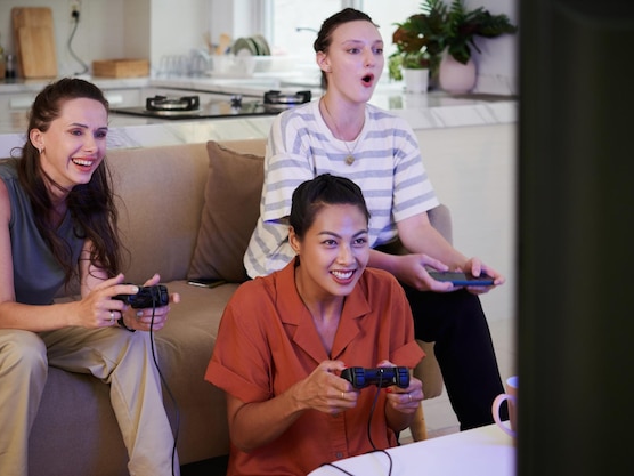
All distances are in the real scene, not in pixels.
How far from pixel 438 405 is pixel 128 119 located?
1.45 metres

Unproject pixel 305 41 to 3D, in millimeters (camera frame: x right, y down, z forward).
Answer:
(-68, -1121, 5746)

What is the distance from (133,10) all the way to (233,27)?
63cm

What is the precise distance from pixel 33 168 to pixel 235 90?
9.54ft

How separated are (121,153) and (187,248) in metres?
0.33

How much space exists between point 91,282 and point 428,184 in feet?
2.96

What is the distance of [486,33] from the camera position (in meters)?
4.22

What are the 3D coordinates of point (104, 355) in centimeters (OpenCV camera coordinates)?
(-45, 25, 212)

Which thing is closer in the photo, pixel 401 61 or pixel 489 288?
pixel 489 288

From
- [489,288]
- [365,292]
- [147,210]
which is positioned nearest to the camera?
[365,292]

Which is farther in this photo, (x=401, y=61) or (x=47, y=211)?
(x=401, y=61)

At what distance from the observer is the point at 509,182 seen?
3.99 meters

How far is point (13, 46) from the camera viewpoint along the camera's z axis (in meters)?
5.81

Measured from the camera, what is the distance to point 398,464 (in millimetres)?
1543

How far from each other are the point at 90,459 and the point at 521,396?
2093 mm

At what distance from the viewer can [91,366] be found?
2.11m

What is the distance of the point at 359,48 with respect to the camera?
8.40 feet

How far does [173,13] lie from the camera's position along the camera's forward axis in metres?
5.82

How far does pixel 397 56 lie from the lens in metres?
4.65

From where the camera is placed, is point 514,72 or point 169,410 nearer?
point 514,72

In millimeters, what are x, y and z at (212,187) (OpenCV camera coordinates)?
(-292, -141, 2814)

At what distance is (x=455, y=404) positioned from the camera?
2.40 meters

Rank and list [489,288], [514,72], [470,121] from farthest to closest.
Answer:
[470,121] → [489,288] → [514,72]
